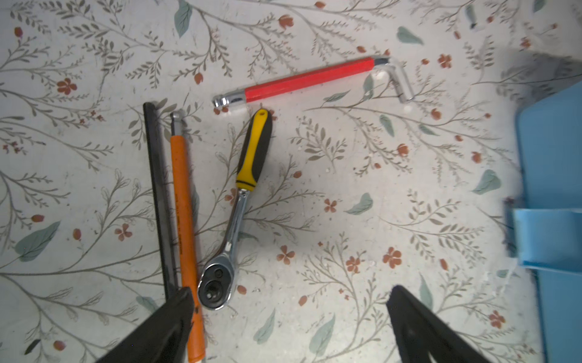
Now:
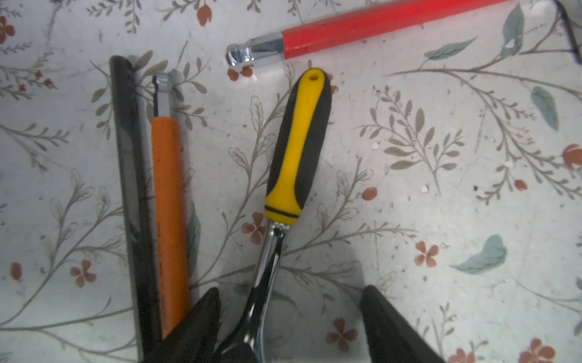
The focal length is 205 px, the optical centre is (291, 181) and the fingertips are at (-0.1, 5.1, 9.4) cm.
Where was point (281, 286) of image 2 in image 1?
[249, 229]
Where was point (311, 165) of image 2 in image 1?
[262, 158]
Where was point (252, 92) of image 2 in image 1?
[228, 121]
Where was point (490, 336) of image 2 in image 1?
[367, 248]
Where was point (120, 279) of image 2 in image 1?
[148, 233]
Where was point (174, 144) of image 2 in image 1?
[184, 150]
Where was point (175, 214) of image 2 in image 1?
[186, 189]
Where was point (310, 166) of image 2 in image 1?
[261, 158]
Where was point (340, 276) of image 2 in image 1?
[283, 221]
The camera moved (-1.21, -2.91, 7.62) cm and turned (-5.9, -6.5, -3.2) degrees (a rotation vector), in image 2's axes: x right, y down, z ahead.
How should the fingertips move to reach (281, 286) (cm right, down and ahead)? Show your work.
In image 1: (249, 229)
Lens distortion: small
Corrected for the turn = (249, 229) rotated by (5.9, 6.5, 3.2) degrees = (271, 205)
Parallax in y = 205 - 286 = -81 px
Pixels from centre = 205 - 181 = 24 px
Depth = (focal length * move down - pixels from centre * move ahead) / parallax = (205 * (-2.91) - 24 * 7.62) / (-81) = (-596.55 - 182.88) / (-81) = -779.43 / (-81) = 9.6 cm
Right of the camera ≈ -0.5 cm
Down from the camera ≈ 4.6 cm
From the fingertips = (right, down, depth) - fingertips = (-0.5, 4.6, 9.6) - (-0.1, 5.1, 9.4) = (-0.4, -0.5, 0.2) cm
Between the fingers? yes
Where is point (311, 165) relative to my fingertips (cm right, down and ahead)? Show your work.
In image 1: (262, 158)
Lens distortion: small
Corrected for the turn = (262, 158) rotated by (5.9, 6.5, 3.2) degrees = (287, 136)
Parallax in y = 136 - 165 = -29 px
Pixels from centre = 136 - 181 = -45 px
Depth = (focal length * move down - pixels from centre * move ahead) / parallax = (205 * (-2.91) - (-45) * 7.62) / (-29) = (-596.55 - (-342.9)) / (-29) = -253.65 / (-29) = 8.7 cm
Right of the camera = (x - centre x) * depth / focal length = (311 - 291) * 8.7 / 205 = 0.8 cm
Down from the camera = (y - centre y) * depth / focal length = (165 - 181) * 8.7 / 205 = -0.7 cm
From the fingertips = (right, down, depth) - fingertips = (0.8, -0.7, 8.7) - (-0.1, 5.1, 9.4) = (0.9, -5.8, -0.7) cm
Between the fingers? no
